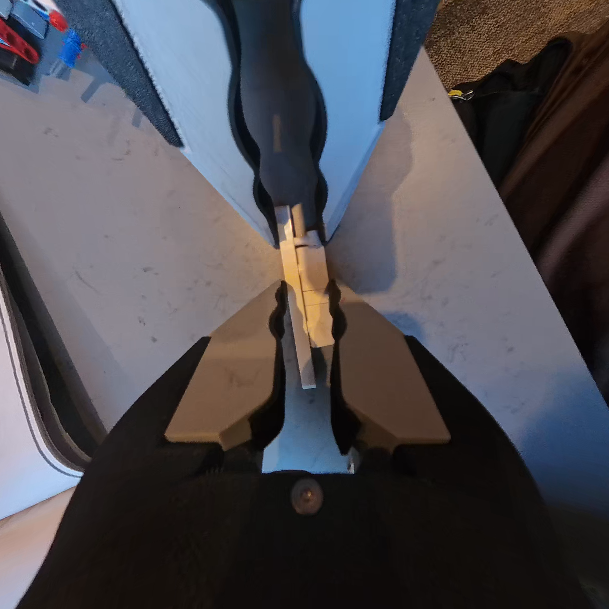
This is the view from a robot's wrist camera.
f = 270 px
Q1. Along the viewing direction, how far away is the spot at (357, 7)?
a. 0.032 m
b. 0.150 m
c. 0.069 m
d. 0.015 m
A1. c.

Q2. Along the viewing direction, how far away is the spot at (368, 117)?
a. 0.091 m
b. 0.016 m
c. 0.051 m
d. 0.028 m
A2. a.

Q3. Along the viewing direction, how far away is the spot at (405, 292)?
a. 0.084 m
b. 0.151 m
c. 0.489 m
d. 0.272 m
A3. b.

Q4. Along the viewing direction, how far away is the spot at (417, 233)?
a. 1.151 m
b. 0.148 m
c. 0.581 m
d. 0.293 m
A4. b.

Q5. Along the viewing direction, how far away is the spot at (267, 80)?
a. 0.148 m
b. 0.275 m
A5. a.

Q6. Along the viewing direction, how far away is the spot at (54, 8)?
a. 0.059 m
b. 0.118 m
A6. b.

